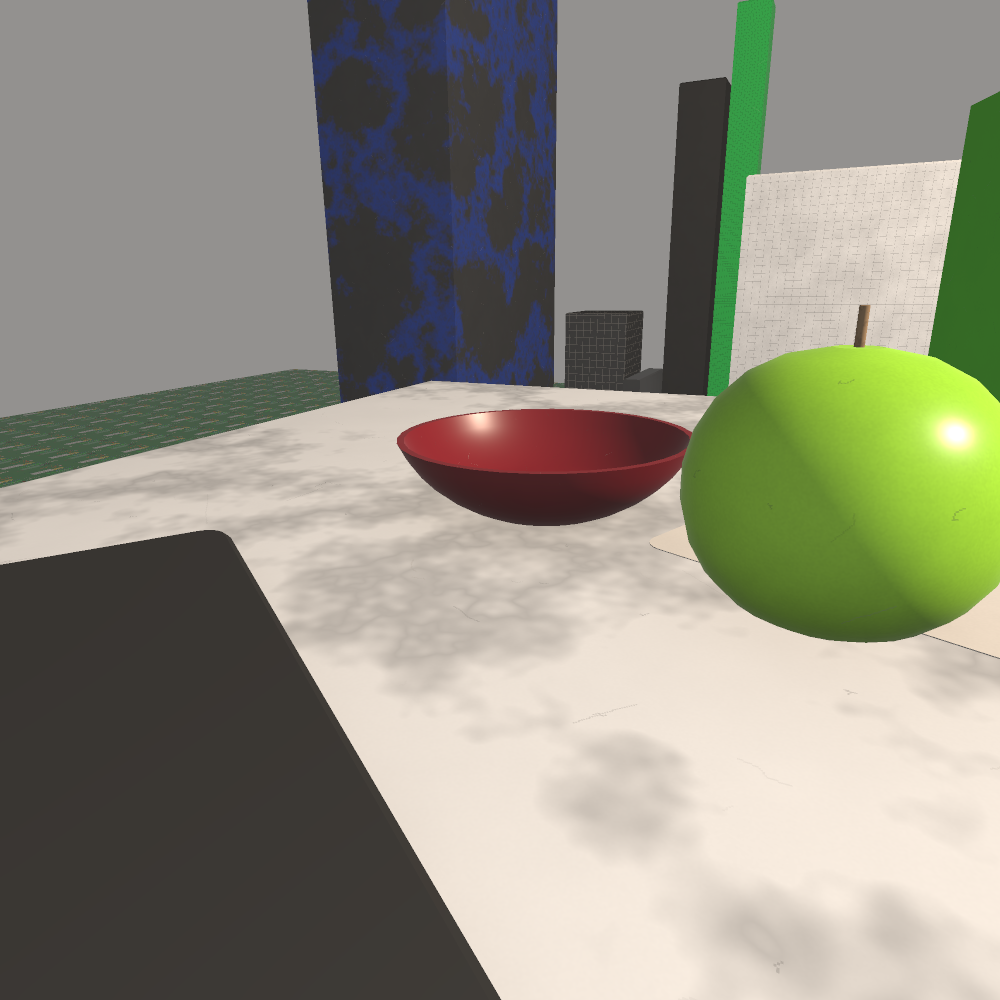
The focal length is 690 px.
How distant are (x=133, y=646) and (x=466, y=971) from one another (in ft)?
0.38

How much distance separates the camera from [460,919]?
106mm

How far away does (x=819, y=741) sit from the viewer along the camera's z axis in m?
0.15

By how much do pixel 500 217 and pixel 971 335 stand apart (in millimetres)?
1456

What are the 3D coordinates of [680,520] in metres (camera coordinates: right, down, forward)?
(0.074, 0.008, 0.280)

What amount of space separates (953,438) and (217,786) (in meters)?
0.16

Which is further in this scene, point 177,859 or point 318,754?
point 318,754

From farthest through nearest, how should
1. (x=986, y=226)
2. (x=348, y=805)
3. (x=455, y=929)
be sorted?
(x=986, y=226) > (x=348, y=805) > (x=455, y=929)

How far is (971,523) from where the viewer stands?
0.477 feet

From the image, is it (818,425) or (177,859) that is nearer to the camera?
(177,859)

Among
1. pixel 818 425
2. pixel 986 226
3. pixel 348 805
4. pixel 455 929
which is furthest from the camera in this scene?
pixel 986 226

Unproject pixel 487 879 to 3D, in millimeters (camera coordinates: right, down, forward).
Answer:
(-2, 62, 113)

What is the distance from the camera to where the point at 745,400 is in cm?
17.0

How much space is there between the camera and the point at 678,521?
0.915 ft

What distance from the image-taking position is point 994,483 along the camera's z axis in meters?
0.15

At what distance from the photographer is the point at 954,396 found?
0.15m

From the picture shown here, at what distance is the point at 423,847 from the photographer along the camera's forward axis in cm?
12.0

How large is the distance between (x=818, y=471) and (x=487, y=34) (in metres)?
1.66

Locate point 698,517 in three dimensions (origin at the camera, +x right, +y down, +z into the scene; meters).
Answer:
(0.051, 0.005, 0.178)

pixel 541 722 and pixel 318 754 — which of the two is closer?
pixel 318 754

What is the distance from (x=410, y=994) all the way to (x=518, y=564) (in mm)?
161

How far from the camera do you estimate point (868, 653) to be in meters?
0.18

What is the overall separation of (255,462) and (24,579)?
184 millimetres
